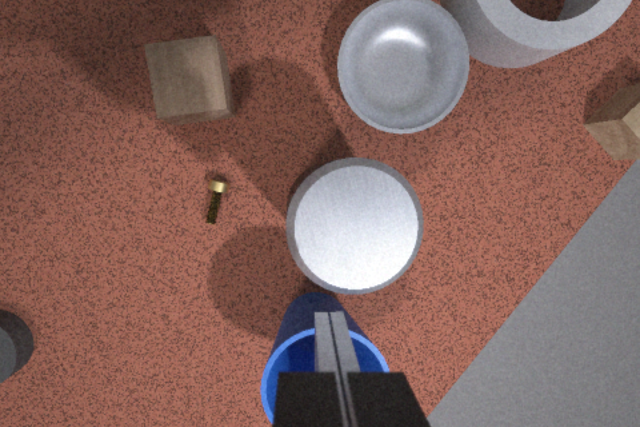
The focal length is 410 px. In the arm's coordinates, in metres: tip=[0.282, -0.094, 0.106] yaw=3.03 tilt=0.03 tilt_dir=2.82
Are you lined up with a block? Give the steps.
Block: at (619, 124)
Going straight down, the gripper lands at: (309, 254)
Offset right in the image: about 0.208 m
Offset up in the image: about 0.093 m
Image right, in the arm's axes = (cos(yaw), sin(yaw)) = (cos(3.03), sin(3.03)) = (-0.994, 0.111)
Image up, in the arm's axes = (-sin(yaw), cos(yaw)) = (-0.111, -0.994)
Move = offset right * image right + offset up * image up = 0.208 * (-0.994, 0.111) + 0.093 * (-0.111, -0.994) = (-0.217, -0.069) m
Goal = tip + move = (0.282, -0.094) + (-0.217, -0.069) = (0.065, -0.163) m
Length of the move = sqrt((-0.217)^2 + (-0.069)^2) = 0.228 m
Lined up (within 0.02 m)? 0.228 >= 0.02, so no
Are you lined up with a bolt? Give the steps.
Bolt: at (215, 199)
Going straight down, the gripper lands at: (309, 254)
Offset right in the image: about -0.069 m
Offset up in the image: about 0.043 m
Image right, in the arm's axes = (cos(yaw), sin(yaw)) = (cos(3.03), sin(3.03)) = (-0.994, 0.111)
Image up, in the arm's axes = (-sin(yaw), cos(yaw)) = (-0.111, -0.994)
Move = offset right * image right + offset up * image up = -0.069 * (-0.994, 0.111) + 0.043 * (-0.111, -0.994) = (0.064, -0.050) m
Goal = tip + move = (0.282, -0.094) + (0.064, -0.050) = (0.346, -0.144) m
Length of the move = sqrt(0.064^2 + (-0.050)^2) = 0.081 m
Lined up (within 0.02 m)? 0.081 >= 0.02, so no
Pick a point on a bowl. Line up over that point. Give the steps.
Bowl: at (403, 64)
Going straight down, the gripper lands at: (309, 254)
Offset right in the image: about 0.067 m
Offset up in the image: about 0.138 m
Image right, in the arm's axes = (cos(yaw), sin(yaw)) = (cos(3.03), sin(3.03)) = (-0.994, 0.111)
Image up, in the arm's axes = (-sin(yaw), cos(yaw)) = (-0.111, -0.994)
Move = offset right * image right + offset up * image up = 0.067 * (-0.994, 0.111) + 0.138 * (-0.111, -0.994) = (-0.082, -0.130) m
Goal = tip + move = (0.282, -0.094) + (-0.082, -0.130) = (0.200, -0.224) m
Length of the move = sqrt((-0.082)^2 + (-0.130)^2) = 0.154 m
Already lined up (within 0.02 m)? 0.154 >= 0.02, so no
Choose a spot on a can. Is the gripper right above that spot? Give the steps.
Can: at (354, 224)
Going straight down, the gripper lands at: (309, 254)
Offset right in the image: about 0.015 m
Offset up in the image: about 0.039 m
Image right, in the arm's axes = (cos(yaw), sin(yaw)) = (cos(3.03), sin(3.03)) = (-0.994, 0.111)
Image up, in the arm's axes = (-sin(yaw), cos(yaw)) = (-0.111, -0.994)
Move = offset right * image right + offset up * image up = 0.015 * (-0.994, 0.111) + 0.039 * (-0.111, -0.994) = (-0.019, -0.037) m
Goal = tip + move = (0.282, -0.094) + (-0.019, -0.037) = (0.263, -0.131) m
Length of the move = sqrt((-0.019)^2 + (-0.037)^2) = 0.042 m
Lined up (within 0.02 m)? 0.042 >= 0.02, so no
